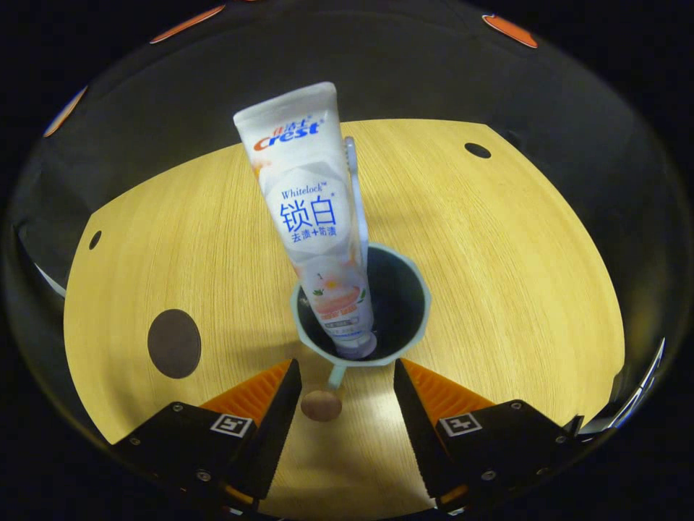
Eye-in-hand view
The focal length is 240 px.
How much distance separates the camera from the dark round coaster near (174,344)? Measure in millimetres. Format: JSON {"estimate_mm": 191}
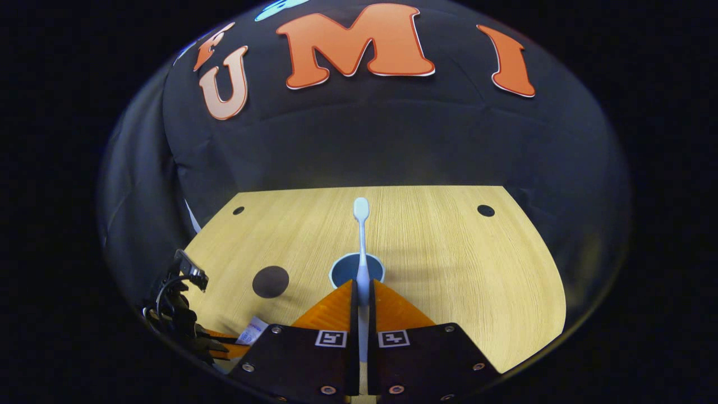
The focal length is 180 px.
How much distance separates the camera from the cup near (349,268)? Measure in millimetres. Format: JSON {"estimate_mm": 247}
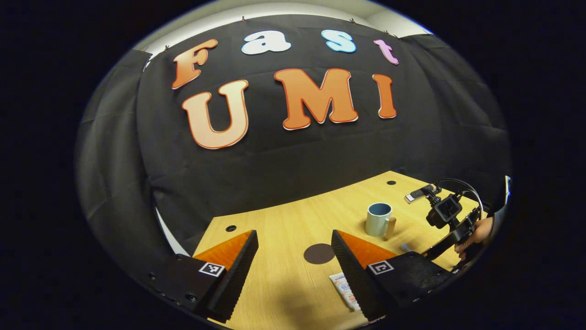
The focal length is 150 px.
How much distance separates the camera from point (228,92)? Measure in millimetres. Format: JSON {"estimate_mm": 544}
